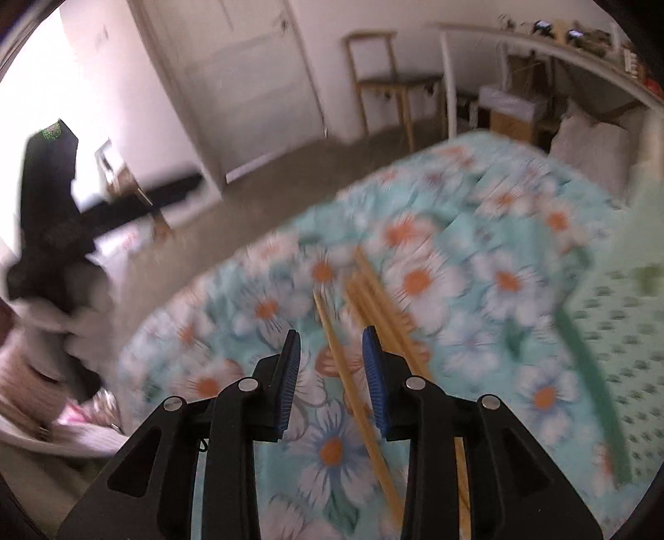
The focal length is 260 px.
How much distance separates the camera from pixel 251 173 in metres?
1.533

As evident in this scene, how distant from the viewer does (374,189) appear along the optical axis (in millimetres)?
280

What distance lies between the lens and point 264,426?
0.061m

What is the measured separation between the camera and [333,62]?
1.095 meters

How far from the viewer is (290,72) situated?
123.4 centimetres

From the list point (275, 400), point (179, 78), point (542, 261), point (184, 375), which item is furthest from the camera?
point (179, 78)

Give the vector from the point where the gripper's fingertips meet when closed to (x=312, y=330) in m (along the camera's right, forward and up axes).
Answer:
(-0.013, 0.053, -0.004)

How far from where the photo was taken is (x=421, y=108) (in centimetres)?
147.0

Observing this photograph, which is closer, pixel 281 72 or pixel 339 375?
pixel 339 375

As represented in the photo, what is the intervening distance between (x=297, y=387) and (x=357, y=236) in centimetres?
13.4

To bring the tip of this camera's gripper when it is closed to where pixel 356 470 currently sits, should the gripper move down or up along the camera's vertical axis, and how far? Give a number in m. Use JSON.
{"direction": "down", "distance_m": 0.078}

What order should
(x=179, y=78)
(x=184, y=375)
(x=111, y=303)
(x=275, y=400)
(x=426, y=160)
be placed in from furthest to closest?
(x=111, y=303) > (x=179, y=78) > (x=426, y=160) > (x=184, y=375) > (x=275, y=400)

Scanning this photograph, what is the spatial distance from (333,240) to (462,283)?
11.4 cm

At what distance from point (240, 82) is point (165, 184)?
159.6 cm

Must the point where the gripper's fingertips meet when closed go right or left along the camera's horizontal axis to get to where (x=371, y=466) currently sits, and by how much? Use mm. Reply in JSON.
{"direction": "right", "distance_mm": 24}

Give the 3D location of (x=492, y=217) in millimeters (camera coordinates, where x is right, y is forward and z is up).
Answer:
(145, 189, 51)

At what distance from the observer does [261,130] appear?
1.457 m

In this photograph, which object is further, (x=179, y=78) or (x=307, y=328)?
(x=179, y=78)

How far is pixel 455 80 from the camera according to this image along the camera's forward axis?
1316 millimetres

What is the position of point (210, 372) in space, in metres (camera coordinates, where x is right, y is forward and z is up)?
(-0.097, 0.182, -0.080)

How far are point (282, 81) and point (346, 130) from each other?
53.8 cm

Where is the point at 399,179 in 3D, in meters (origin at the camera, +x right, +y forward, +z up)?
(0.083, 0.278, 0.112)

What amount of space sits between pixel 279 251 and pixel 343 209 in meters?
0.090

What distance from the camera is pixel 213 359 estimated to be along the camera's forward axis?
0.619 ft

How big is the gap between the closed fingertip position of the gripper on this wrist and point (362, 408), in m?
0.050

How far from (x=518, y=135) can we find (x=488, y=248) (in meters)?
1.150

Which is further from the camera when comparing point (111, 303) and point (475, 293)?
point (111, 303)
